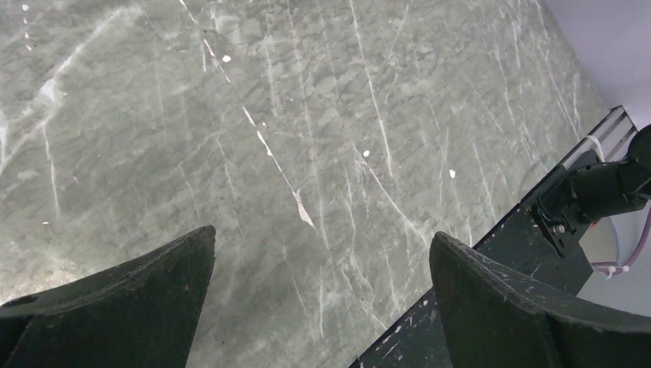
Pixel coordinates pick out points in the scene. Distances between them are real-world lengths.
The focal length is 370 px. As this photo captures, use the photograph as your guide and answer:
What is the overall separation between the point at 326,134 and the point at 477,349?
24.8 centimetres

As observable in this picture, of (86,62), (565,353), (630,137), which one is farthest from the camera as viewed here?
(630,137)

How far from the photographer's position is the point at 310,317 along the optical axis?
0.882ft

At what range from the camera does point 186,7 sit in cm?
29.9

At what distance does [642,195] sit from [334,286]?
1.191ft

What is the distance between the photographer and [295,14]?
0.350 m

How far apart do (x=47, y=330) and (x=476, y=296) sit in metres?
0.095

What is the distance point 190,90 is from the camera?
10.99 inches

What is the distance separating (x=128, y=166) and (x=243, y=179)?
0.250 feet

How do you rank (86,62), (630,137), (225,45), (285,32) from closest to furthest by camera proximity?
(86,62), (225,45), (285,32), (630,137)

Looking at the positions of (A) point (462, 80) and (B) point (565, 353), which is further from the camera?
(A) point (462, 80)

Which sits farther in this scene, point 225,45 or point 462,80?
point 462,80

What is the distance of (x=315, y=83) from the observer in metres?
0.336

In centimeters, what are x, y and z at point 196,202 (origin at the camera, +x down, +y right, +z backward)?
(1.3, -8.9, -25.7)

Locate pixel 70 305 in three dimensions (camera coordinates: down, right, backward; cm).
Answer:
(2.4, -5.0, -7.3)

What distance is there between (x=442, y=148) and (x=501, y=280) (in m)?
0.313

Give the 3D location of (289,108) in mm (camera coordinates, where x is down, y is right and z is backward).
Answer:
(-64, -30, -314)

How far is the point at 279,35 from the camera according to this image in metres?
0.333

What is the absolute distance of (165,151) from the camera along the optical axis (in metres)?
0.257

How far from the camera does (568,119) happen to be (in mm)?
535

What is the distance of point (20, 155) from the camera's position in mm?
219

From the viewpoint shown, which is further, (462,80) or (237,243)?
(462,80)

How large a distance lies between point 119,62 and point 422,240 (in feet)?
0.923
